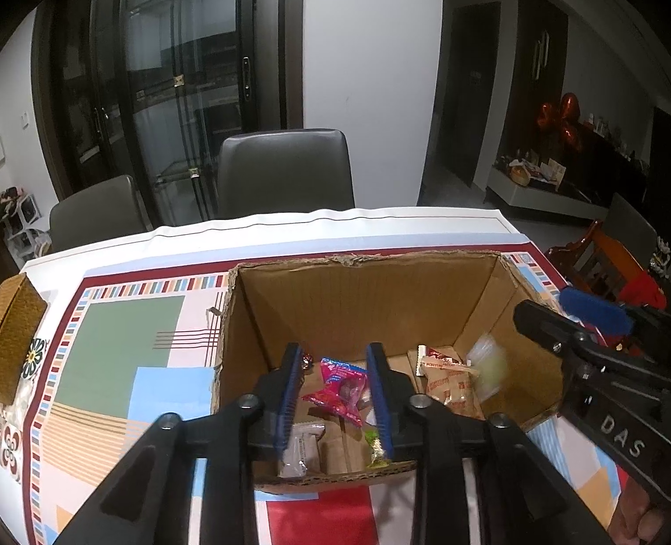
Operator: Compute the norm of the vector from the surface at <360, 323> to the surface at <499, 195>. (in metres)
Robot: roughly 2.339 metres
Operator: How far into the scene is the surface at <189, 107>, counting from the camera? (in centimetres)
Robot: roughly 98.4 centimetres
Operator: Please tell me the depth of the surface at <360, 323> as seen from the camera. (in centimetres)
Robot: roughly 24.7 centimetres
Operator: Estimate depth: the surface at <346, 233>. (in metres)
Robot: roughly 0.488 metres
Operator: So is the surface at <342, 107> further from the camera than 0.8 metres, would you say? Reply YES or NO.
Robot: YES
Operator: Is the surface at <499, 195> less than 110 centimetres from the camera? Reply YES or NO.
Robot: NO
